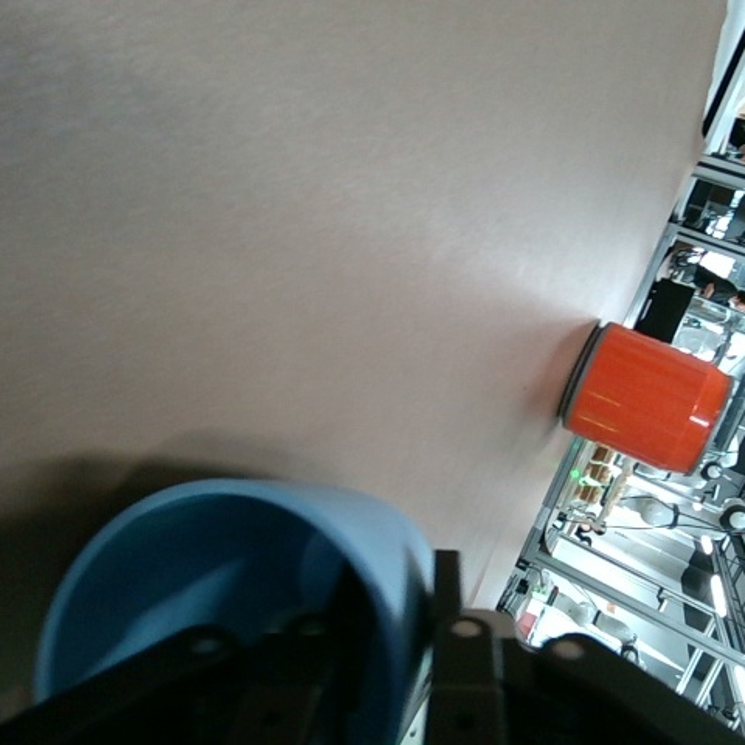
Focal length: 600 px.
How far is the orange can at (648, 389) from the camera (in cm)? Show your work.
True size ≈ 17.6 cm
Endpoints: (622, 453), (668, 344)
Size in the image = √((668 − 622)² + (453 − 344)²) = 118 px
Depth = focal length × true size / size in the image = 600 × 17.6 / 118 = 89.5 cm
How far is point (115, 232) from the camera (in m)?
0.11
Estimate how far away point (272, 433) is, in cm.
18.5
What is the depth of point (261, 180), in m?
0.14
